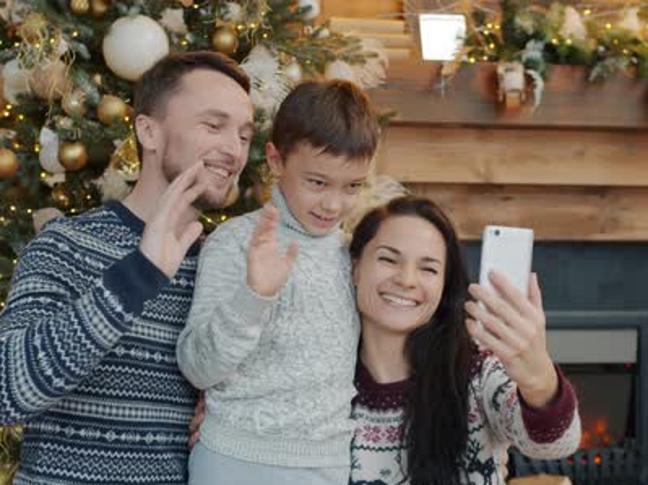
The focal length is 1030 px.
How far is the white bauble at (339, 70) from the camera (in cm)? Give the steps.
Edges: (324, 70), (355, 73)
Real size ≈ 7.3 cm
Size in pixels = √((355 - 324)² + (73 - 70)²) = 31 px
Distance from the camera = focal length × real size / size in pixels = 1030 × 7.3 / 31 = 242.5 cm
